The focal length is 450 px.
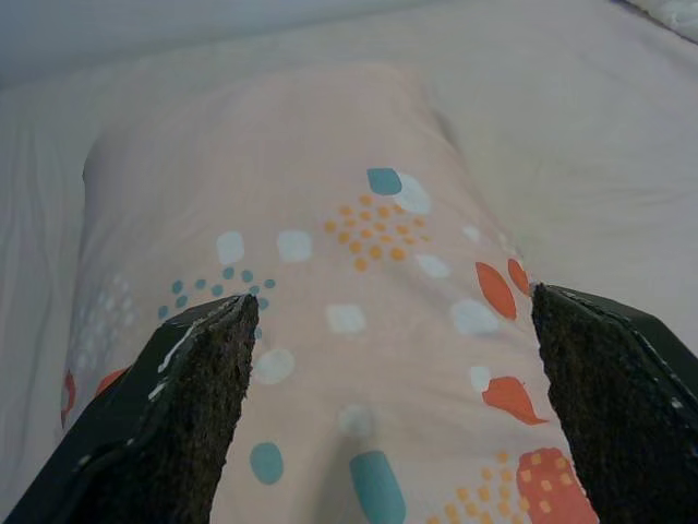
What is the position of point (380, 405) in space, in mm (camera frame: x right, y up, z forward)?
(11, -62, 192)

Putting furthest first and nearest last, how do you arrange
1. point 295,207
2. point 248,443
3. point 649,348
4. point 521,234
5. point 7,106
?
point 7,106, point 521,234, point 295,207, point 248,443, point 649,348

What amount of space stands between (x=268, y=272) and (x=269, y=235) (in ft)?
0.089

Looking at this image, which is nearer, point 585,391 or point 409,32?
point 585,391

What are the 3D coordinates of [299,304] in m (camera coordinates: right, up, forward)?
(-0.028, -0.021, 0.222)

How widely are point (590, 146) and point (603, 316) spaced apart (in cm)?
54.8

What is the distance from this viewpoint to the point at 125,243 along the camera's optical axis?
28.2cm

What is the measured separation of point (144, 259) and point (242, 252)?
0.068 metres

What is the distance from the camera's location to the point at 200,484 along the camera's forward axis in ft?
0.245

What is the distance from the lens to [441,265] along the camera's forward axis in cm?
23.8

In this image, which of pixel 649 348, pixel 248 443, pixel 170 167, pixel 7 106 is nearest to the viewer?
pixel 649 348

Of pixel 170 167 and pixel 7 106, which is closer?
pixel 170 167

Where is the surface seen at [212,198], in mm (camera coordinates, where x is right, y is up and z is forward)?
(-91, 41, 284)

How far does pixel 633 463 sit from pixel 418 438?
125 millimetres

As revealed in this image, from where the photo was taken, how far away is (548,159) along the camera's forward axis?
0.531 m

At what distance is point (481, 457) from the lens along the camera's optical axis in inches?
7.17

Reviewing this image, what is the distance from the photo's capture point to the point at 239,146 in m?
0.316

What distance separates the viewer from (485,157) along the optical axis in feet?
1.756

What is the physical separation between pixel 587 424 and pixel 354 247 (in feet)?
0.564

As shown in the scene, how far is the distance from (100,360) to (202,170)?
13.8cm

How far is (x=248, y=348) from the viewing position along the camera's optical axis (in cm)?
10.7

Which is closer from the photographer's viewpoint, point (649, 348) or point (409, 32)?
point (649, 348)

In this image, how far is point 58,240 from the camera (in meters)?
0.517
